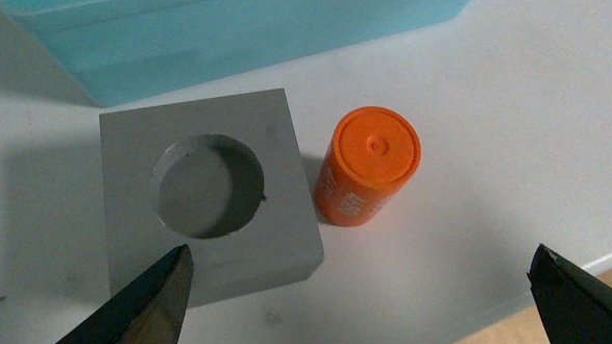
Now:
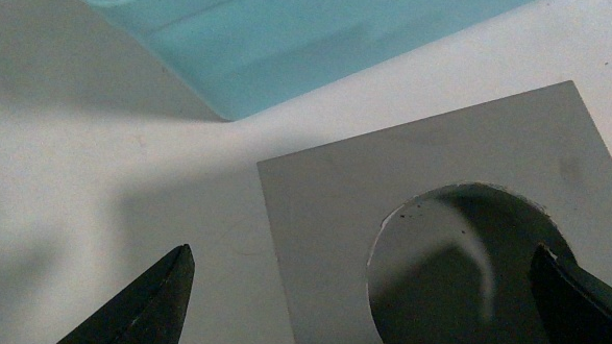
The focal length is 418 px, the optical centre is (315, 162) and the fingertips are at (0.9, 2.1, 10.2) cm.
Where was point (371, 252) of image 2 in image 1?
[157, 163]
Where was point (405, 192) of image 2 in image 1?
[180, 135]
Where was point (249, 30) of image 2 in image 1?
[113, 43]
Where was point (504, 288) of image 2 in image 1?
[233, 194]
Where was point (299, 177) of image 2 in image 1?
[123, 123]
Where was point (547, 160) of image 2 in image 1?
[261, 125]
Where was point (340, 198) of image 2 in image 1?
[144, 136]
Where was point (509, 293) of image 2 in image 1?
[238, 197]
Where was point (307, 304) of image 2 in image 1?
[114, 188]
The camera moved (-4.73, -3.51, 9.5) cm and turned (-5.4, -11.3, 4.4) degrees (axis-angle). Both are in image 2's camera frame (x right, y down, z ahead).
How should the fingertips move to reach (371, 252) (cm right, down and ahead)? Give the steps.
Same point in image 1: (157, 163)
Lens distortion: small
Corrected for the turn = (157, 163) rotated by (5.4, 11.3, -4.4) degrees = (244, 133)
Shift in x = 244 − 371 = -127 px
Pixels from centre = 244 − 315 = -71 px
Depth = (focal length × move right − pixels from centre × move ahead) / shift = (418 × (-4.73) − (-71) × 9.5) / (-127) = (-1977.14 − (-674.5)) / (-127) = -1302.64 / (-127) = 10.3 cm
Right of the camera = (x − centre x) × depth / focal length = (371 − 315) × 10.3 / 418 = 1.4 cm
Down from the camera = (y − centre y) × depth / focal length = (252 − 162) × 10.3 / 418 = 2.2 cm
From the fingertips = (right, down, depth) − fingertips = (1.4, 2.2, 10.3) − (0.9, 2.1, 10.2) = (0.5, 0.1, 0.1) cm
Between the fingers? yes
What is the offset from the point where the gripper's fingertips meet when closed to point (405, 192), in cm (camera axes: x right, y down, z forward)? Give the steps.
Same point in image 1: (180, 135)
Lens distortion: small
Corrected for the turn = (180, 135) rotated by (5.4, 11.3, -4.4) degrees = (263, 104)
Shift in x = 263 − 405 = -142 px
Pixels from centre = 263 − 315 = -52 px
Depth = (focal length × move right − pixels from centre × move ahead) / shift = (418 × (-4.73) − (-52) × 9.5) / (-142) = (-1977.14 − (-494)) / (-142) = -1483.14 / (-142) = 10.4 cm
Right of the camera = (x − centre x) × depth / focal length = (405 − 315) × 10.4 / 418 = 2.2 cm
Down from the camera = (y − centre y) × depth / focal length = (192 − 162) × 10.4 / 418 = 0.7 cm
From the fingertips = (right, down, depth) − fingertips = (2.2, 0.7, 10.4) − (0.9, 2.1, 10.2) = (1.3, -1.4, 0.2) cm
Between the fingers? maybe
